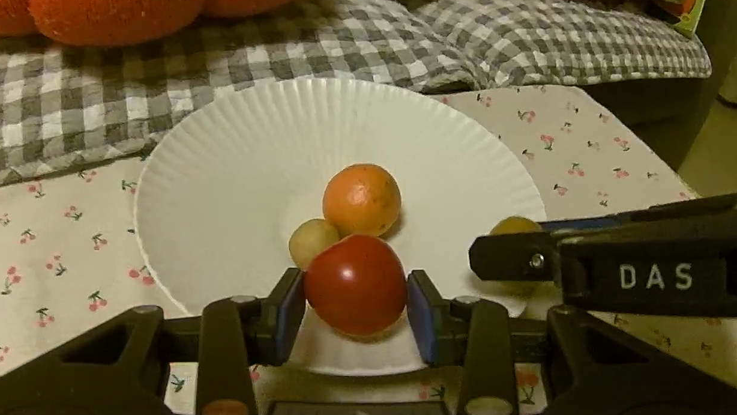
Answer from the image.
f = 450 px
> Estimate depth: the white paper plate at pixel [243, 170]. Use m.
Approx. 0.255 m
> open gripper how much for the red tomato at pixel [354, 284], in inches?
Approx. 1.3 in
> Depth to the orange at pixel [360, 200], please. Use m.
Approx. 0.225 m
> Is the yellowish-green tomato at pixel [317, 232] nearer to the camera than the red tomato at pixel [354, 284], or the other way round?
The red tomato
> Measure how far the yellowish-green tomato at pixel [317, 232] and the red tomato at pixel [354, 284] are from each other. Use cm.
Approx. 7.7 cm
